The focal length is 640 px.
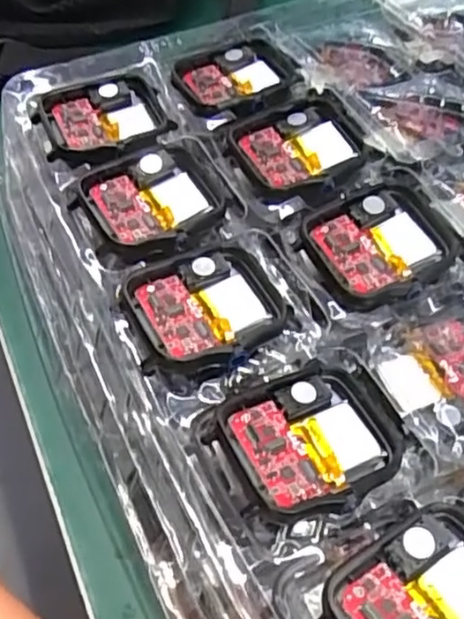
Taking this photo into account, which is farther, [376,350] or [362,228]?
[362,228]

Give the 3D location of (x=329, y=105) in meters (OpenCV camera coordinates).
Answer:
(0.036, -0.076, 0.244)

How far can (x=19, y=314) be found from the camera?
275mm

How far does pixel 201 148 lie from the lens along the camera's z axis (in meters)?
0.236

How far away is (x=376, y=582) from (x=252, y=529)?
3.4cm

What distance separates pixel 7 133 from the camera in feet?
0.818

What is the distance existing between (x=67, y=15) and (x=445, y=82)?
0.789ft

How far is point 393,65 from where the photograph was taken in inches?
10.83

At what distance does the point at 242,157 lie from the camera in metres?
0.235

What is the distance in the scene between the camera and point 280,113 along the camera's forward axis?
245 mm

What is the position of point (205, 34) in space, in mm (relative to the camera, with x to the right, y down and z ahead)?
(-11, -115, 277)

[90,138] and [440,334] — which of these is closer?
[440,334]

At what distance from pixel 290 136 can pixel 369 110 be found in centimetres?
3.3

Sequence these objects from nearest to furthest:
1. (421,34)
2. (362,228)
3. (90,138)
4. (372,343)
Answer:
1. (372,343)
2. (362,228)
3. (90,138)
4. (421,34)

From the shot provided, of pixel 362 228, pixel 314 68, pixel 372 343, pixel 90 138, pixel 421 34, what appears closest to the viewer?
pixel 372 343

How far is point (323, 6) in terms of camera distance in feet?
0.989

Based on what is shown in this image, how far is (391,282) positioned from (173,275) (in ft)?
0.222

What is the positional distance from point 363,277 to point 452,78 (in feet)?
0.400

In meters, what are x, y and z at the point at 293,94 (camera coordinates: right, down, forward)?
(0.024, -0.083, 0.253)

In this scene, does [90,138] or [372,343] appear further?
[90,138]

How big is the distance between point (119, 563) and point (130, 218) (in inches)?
4.62

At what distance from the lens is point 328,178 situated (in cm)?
22.6

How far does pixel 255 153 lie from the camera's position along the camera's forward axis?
236 millimetres
